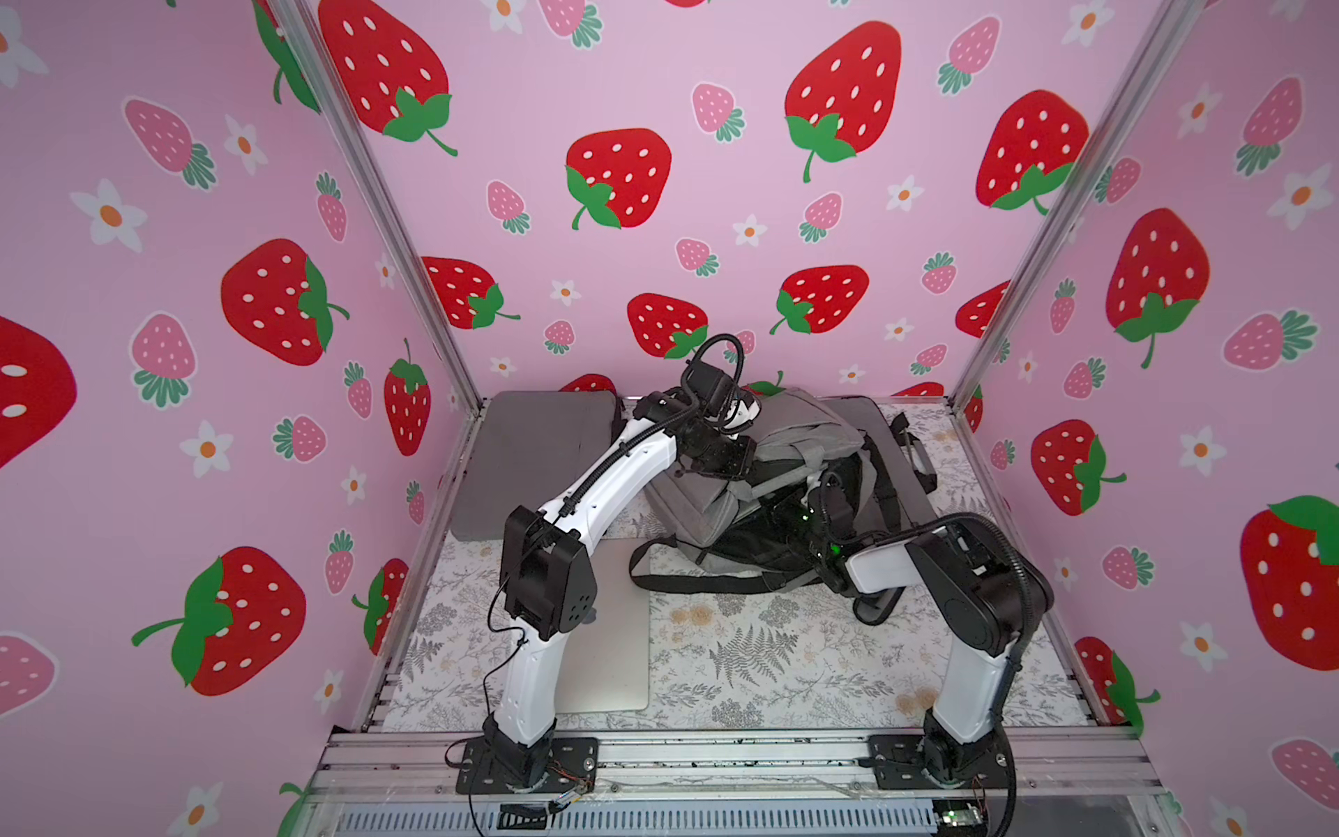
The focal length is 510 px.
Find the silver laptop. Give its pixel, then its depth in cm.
(606, 669), 86.8 cm
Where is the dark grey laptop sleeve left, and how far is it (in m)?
(528, 443), 1.201 m
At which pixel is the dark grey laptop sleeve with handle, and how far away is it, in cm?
(892, 492), 94.7 cm
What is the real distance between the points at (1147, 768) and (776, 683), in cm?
55.2
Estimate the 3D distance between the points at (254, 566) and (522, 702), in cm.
38.2
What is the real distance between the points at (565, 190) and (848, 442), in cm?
65.9
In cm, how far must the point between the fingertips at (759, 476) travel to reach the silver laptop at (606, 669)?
42.0
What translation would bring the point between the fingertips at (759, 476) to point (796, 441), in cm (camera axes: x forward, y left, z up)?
-0.9, -6.1, 5.8
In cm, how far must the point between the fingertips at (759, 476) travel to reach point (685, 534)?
16.2
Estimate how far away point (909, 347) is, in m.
1.17
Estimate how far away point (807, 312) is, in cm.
109.5
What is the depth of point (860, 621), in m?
0.89
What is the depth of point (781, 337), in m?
1.15
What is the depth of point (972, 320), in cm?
110.7
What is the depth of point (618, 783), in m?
0.74
